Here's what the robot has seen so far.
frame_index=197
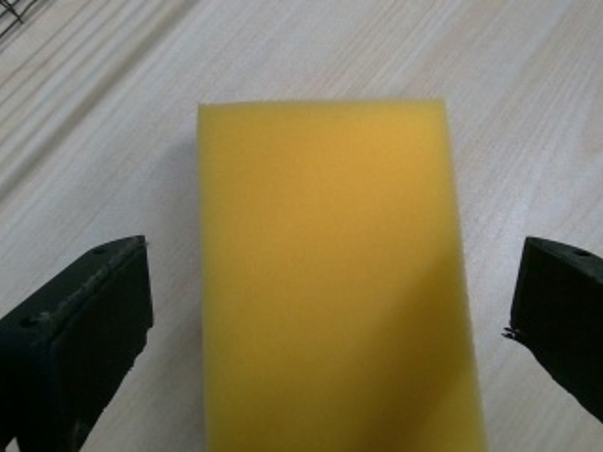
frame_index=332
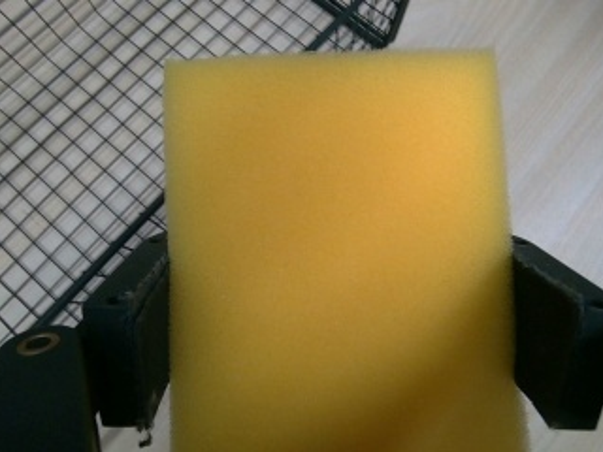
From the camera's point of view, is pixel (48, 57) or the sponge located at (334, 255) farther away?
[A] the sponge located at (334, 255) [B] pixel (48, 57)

[B] pixel (48, 57)

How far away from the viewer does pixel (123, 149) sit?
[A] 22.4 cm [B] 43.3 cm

[A] 22.4 cm

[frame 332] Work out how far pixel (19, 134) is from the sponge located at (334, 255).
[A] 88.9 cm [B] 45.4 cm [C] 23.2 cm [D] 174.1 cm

[C] 23.2 cm

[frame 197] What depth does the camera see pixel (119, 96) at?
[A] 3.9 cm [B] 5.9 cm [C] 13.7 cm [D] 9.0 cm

[C] 13.7 cm

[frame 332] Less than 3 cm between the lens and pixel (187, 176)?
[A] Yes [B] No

[B] No

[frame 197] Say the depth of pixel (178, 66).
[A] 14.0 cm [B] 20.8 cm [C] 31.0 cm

[A] 14.0 cm

